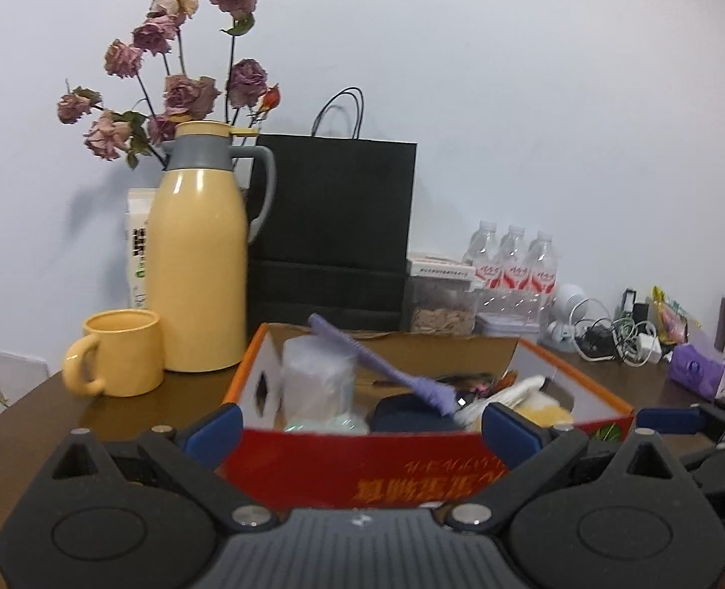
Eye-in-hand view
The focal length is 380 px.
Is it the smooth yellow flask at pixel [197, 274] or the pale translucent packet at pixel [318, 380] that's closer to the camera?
pale translucent packet

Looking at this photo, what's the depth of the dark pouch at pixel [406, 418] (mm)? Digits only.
287

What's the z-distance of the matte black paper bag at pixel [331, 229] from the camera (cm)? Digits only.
56.0

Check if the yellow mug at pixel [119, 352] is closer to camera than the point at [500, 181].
yep

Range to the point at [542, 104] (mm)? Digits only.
644

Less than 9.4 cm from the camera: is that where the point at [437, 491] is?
nope

